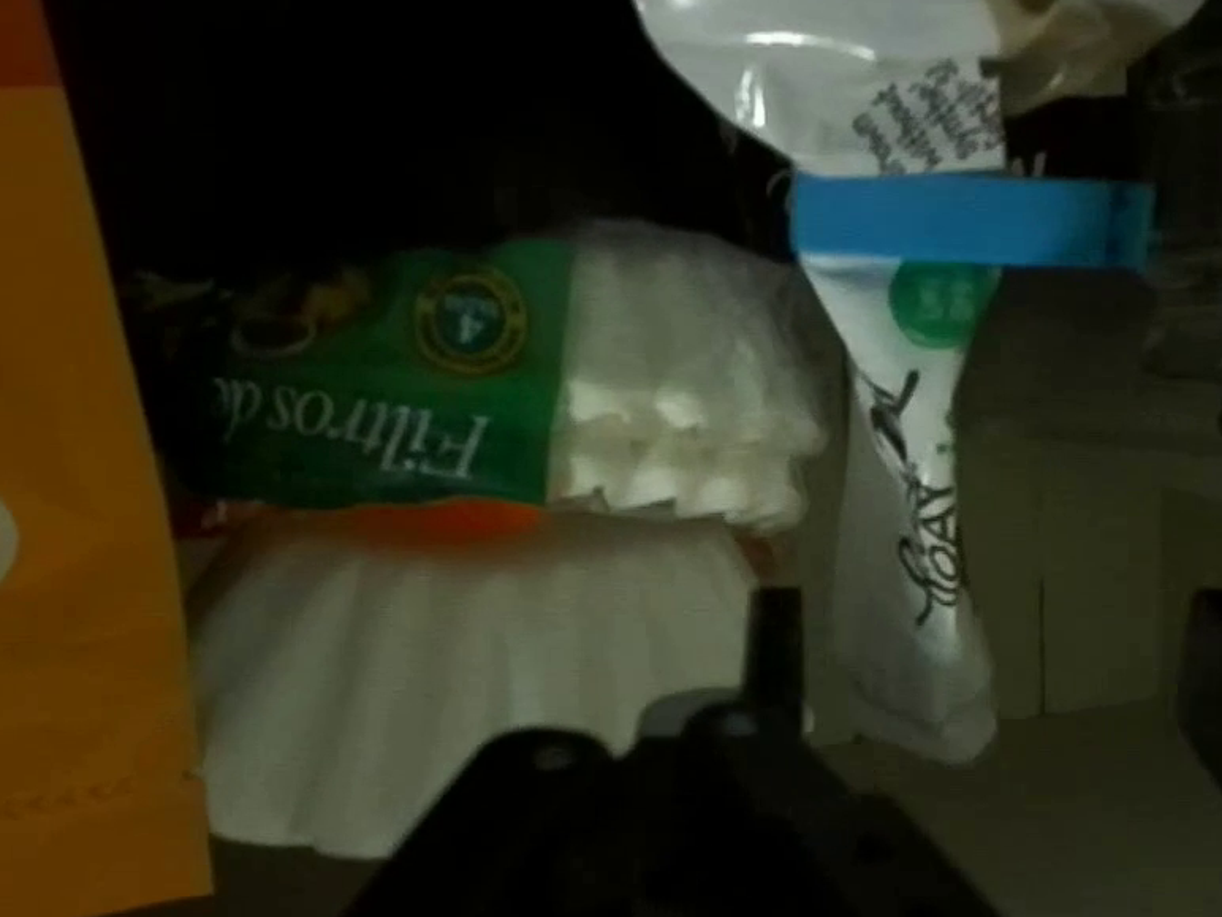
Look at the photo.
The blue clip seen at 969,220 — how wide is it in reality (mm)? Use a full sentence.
The blue clip seen at 969,220 is approximately 15 mm in width.
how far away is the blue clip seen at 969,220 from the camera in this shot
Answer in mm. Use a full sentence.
The blue clip seen at 969,220 has a depth from the camera of 195 mm.
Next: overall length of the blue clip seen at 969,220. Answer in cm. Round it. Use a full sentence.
Along its longest axis, the blue clip seen at 969,220 measures 6 cm.
